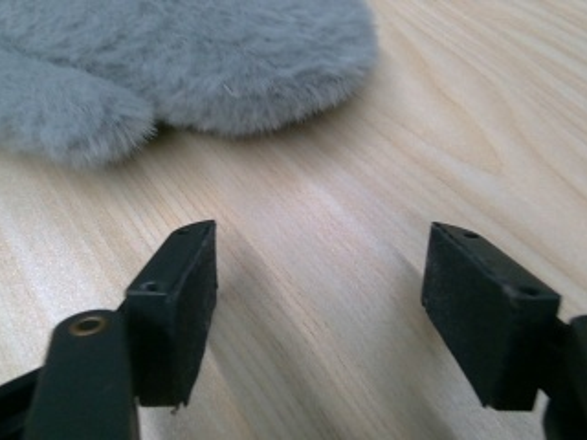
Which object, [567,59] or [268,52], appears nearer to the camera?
[268,52]

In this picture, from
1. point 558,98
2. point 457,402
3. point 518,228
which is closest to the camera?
point 457,402

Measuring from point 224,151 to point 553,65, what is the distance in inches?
4.88

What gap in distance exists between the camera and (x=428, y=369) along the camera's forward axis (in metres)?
0.102

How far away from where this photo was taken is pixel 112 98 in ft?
0.380

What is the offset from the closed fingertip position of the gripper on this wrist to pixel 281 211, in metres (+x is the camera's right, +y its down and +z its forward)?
(-0.009, -0.009, 0.008)

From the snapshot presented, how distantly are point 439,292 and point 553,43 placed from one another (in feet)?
0.414

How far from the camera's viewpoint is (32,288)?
109 millimetres

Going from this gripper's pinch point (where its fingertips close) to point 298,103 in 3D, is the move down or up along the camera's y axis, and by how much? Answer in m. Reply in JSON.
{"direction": "up", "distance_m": 0.043}

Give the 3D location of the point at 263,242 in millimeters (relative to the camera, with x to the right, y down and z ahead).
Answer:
(-9, 7, 116)

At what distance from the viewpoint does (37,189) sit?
12.3 centimetres

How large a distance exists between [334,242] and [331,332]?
0.026 meters

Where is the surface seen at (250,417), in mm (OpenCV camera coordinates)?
(-11, 48, 96)

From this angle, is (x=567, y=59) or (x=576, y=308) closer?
(x=576, y=308)

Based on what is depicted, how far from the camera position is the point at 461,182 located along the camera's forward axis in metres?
0.126

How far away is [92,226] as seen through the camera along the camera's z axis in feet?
0.386

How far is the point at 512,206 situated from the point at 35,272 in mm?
142

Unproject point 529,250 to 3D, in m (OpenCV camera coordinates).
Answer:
(0.068, 0.009, 0.116)

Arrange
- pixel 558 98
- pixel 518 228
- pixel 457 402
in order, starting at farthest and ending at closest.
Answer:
pixel 558 98
pixel 518 228
pixel 457 402

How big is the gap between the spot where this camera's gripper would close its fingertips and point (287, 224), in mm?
11

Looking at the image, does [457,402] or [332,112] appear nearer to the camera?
[457,402]

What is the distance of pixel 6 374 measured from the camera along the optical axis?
10.0 cm

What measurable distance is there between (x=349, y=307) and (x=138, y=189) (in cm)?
7.3

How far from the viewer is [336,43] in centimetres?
12.9

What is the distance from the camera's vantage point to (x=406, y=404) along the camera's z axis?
0.098 m

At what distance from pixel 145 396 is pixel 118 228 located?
64mm

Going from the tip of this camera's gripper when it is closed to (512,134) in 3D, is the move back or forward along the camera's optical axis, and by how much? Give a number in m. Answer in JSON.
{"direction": "forward", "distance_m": 0.022}
